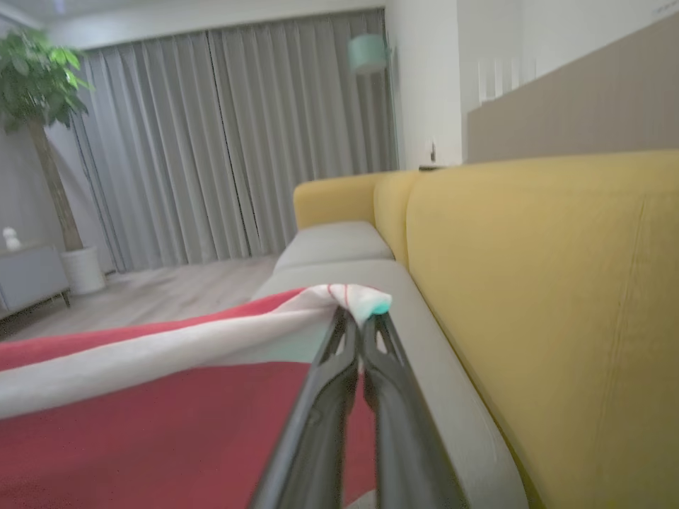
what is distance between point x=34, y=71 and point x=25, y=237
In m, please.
around 1.17 m

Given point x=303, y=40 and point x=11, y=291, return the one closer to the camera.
point x=11, y=291

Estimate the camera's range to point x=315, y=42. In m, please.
around 3.17 m

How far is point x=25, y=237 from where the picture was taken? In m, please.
around 2.67 m

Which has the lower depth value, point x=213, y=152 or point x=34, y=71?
point x=34, y=71

